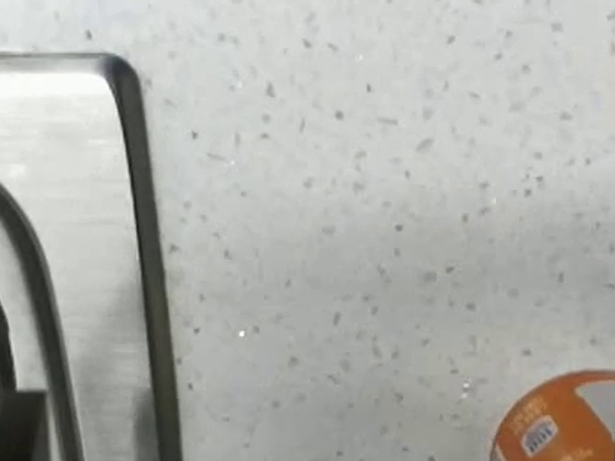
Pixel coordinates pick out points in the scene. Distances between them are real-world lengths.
### Give me the direct distance from point x=203, y=237 to point x=250, y=206. Reply in plain English.
The real-world distance between point x=203, y=237 and point x=250, y=206 is approximately 0.016 m.

### Give me the direct distance from point x=74, y=405 to point x=357, y=344. Reply in plain English.
The real-world distance between point x=74, y=405 and point x=357, y=344 is approximately 0.086 m.

### Give me the direct distance from point x=406, y=324 to point x=547, y=228. Reply in plain English.
The real-world distance between point x=406, y=324 and point x=547, y=228 is approximately 0.046 m.

### Tell me the distance between the camera and point x=406, y=324. Reply in plain English.
Seen from the camera, point x=406, y=324 lies at a depth of 0.315 m.

### please estimate depth for point x=203, y=237
Reply in plain English.
From where the picture was taken, point x=203, y=237 is about 0.308 m away.

### At what distance from the camera does point x=357, y=344 appear? Reply in plain English.
The camera sees point x=357, y=344 at a depth of 0.316 m.

### Please tell me the depth of point x=250, y=206 as seen from the camera. Reply in plain English.
Along the camera's viewing axis, point x=250, y=206 is 0.307 m out.

